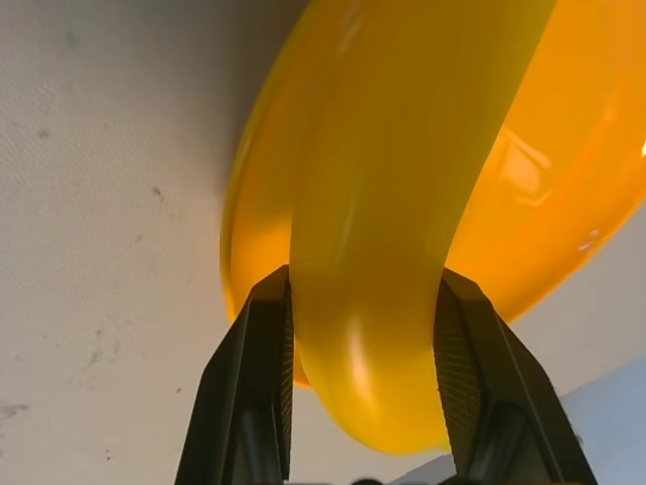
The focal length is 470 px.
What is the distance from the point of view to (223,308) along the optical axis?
0.509ft

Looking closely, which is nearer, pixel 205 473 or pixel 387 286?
pixel 205 473

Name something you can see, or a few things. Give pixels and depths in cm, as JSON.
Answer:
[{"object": "banana", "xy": [391, 206], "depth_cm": 10.2}]

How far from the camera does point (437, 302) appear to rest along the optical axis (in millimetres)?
116

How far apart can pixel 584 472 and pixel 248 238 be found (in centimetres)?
8.9

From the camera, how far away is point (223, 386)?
0.274ft

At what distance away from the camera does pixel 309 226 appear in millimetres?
109

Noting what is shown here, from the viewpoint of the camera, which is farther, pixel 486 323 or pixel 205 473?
pixel 486 323

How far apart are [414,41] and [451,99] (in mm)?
14

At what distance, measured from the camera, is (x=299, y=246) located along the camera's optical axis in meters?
0.113

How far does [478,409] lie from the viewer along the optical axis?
0.280ft

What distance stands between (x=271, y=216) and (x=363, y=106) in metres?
0.040

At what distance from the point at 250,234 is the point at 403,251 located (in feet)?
0.138

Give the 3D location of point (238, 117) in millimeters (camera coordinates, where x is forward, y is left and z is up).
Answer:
(113, 20, 30)

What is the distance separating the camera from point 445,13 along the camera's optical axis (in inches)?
3.45

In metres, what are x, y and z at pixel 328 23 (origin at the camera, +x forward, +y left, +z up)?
(0.097, -0.001, 0.045)

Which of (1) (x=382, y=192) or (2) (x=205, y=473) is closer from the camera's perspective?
(2) (x=205, y=473)

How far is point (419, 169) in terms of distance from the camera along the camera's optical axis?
0.099 metres
